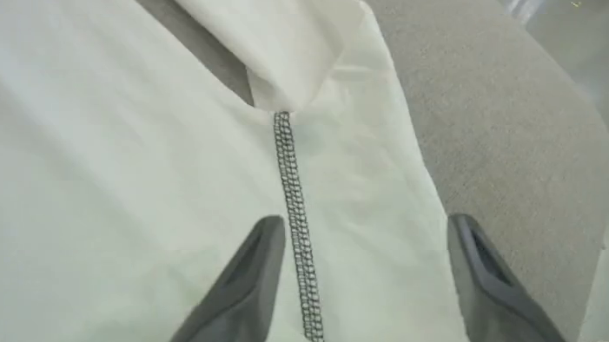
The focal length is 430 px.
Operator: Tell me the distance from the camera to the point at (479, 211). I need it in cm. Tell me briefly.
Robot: The point at (479, 211) is at a depth of 26.1cm.
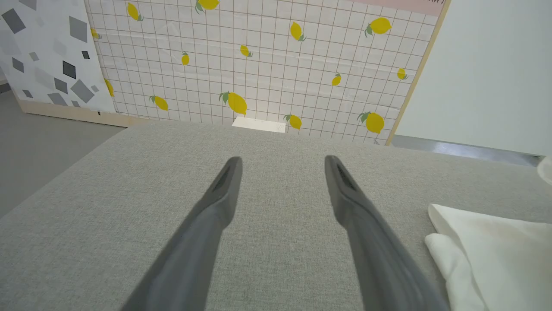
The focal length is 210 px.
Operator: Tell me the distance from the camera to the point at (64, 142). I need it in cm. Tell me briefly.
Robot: The point at (64, 142) is at a depth of 91.0cm.
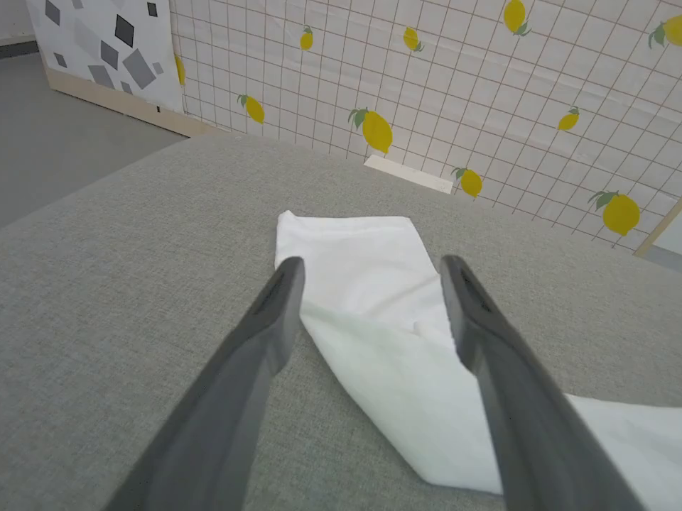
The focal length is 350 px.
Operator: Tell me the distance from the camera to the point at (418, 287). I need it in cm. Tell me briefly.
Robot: The point at (418, 287) is at a depth of 23.9cm.
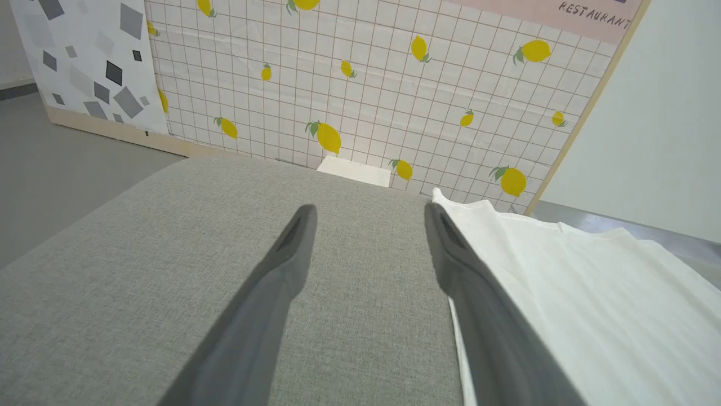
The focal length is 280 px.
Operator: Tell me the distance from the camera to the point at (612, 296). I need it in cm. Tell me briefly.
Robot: The point at (612, 296) is at a depth of 26.9cm.
